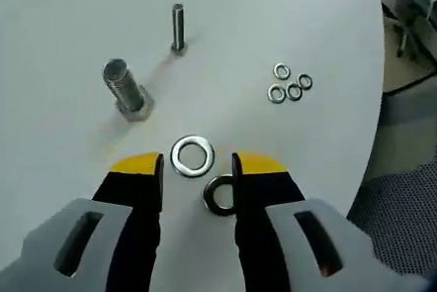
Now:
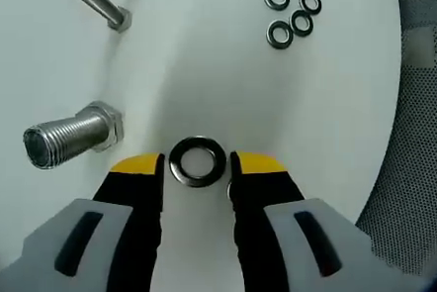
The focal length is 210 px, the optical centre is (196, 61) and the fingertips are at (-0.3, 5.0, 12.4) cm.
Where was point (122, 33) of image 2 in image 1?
[177, 57]
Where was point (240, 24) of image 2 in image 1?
[253, 79]
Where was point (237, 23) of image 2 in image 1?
[251, 78]
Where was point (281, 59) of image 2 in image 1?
[273, 110]
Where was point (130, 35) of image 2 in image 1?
[181, 60]
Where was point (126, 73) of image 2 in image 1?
[169, 81]
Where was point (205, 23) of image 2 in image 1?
[231, 71]
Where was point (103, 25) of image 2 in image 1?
[169, 44]
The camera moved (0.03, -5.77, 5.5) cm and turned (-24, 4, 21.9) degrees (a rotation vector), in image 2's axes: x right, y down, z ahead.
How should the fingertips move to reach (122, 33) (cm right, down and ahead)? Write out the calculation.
In image 1: (177, 57)
Lens distortion: small
Corrected for the turn = (177, 57) rotated by (24, -4, -21.9) degrees = (142, -24)
Parallax in y = -24 - 33 = -57 px
Pixels from centre = -24 - 61 = -85 px
Depth = (focal length * move down - pixels from centre * move ahead) / parallax = (210 * (-5.77) - (-85) * 5.5) / (-57) = (-1211.7 - (-467.5)) / (-57) = -744.2 / (-57) = 13.1 cm
Right of the camera ~ -4.9 cm
Down from the camera ~ -1.8 cm
From the fingertips = (right, down, depth) - fingertips = (-4.9, -1.8, 13.1) - (-0.3, 5.0, 12.4) = (-4.6, -6.8, 0.7) cm
Between the fingers? no
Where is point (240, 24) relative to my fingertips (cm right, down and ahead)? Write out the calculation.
In image 1: (253, 79)
Lens distortion: small
Corrected for the turn = (253, 79) rotated by (24, -4, -21.9) degrees = (227, -31)
Parallax in y = -31 - 24 = -55 px
Pixels from centre = -31 - 61 = -92 px
Depth = (focal length * move down - pixels from centre * move ahead) / parallax = (210 * (-5.77) - (-92) * 5.5) / (-55) = (-1211.7 - (-506)) / (-55) = -705.7 / (-55) = 12.8 cm
Right of the camera = (x - centre x) * depth / focal length = (240 - 196) * 12.8 / 210 = 2.7 cm
Down from the camera = (y - centre y) * depth / focal length = (24 - 61) * 12.8 / 210 = -2.3 cm
From the fingertips = (right, down, depth) - fingertips = (2.7, -2.3, 12.8) - (-0.3, 5.0, 12.4) = (3.0, -7.3, 0.4) cm
Between the fingers? no
